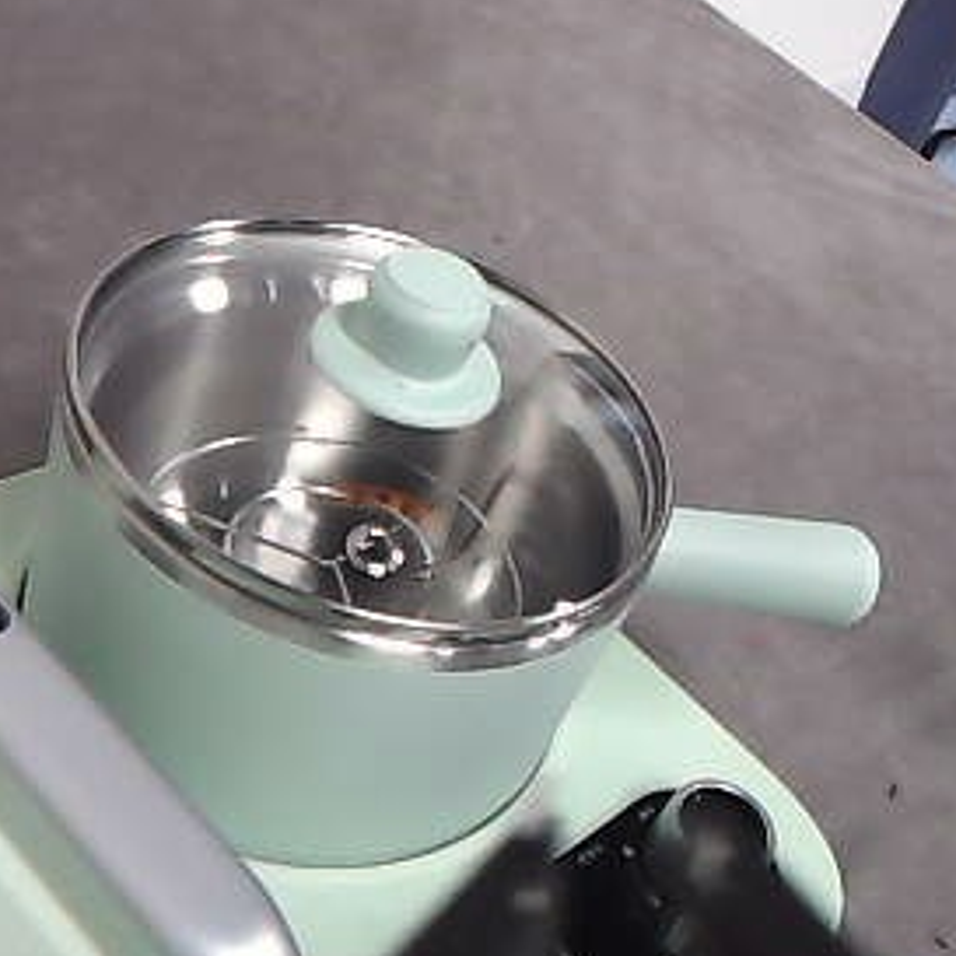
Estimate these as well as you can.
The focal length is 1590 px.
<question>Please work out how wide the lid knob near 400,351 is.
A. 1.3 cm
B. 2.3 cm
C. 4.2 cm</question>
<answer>C</answer>
